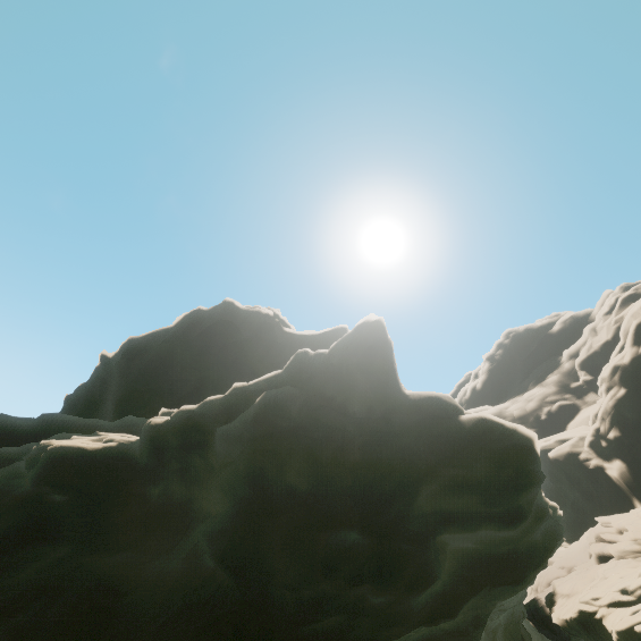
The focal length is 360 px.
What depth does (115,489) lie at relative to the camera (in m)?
13.8

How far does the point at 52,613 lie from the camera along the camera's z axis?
981cm

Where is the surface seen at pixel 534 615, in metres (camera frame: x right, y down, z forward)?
(16.89, 23.34, 27.59)

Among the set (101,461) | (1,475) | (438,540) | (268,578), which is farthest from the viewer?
(1,475)

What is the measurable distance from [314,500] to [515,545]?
18.8 feet

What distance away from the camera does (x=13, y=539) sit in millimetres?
12226

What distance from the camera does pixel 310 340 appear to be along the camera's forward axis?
158 ft

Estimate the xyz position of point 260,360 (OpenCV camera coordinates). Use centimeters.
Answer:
(-756, 520, 4578)

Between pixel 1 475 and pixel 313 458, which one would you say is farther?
pixel 1 475

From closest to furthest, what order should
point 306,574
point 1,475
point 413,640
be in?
1. point 306,574
2. point 413,640
3. point 1,475

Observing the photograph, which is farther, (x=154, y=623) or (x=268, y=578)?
(x=154, y=623)

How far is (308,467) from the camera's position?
9554mm

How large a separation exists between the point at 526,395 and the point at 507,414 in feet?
20.4

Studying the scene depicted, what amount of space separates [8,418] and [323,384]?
26292 mm

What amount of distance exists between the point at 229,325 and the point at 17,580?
118 ft

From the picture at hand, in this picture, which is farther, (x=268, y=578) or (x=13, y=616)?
(x=13, y=616)

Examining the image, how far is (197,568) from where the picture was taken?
1038 centimetres

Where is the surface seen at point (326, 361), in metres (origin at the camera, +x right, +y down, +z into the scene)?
(0.20, 1.43, 12.20)

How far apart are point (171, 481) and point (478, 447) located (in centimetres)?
1127

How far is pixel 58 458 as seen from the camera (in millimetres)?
13457

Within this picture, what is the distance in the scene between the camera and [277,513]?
965 centimetres

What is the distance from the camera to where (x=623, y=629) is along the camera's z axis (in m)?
13.4

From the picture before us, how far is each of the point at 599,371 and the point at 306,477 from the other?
7020cm
